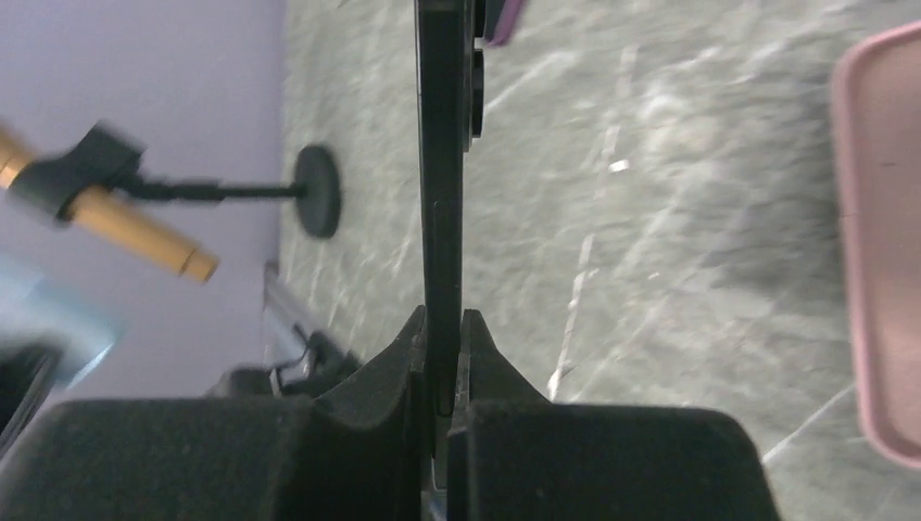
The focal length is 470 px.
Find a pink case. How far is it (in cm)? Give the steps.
Position in the image: (878, 71)
Edges: (876, 36), (876, 447)
Span in the image = 447 − 36 = 411 px
True span ≈ 14.8 cm
Depth = focal length × true span ÷ span in the image = 470 × 14.8 ÷ 411 = 16.9 cm
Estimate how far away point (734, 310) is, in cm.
21.3
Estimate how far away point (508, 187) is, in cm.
31.6
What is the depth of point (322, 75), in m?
0.519
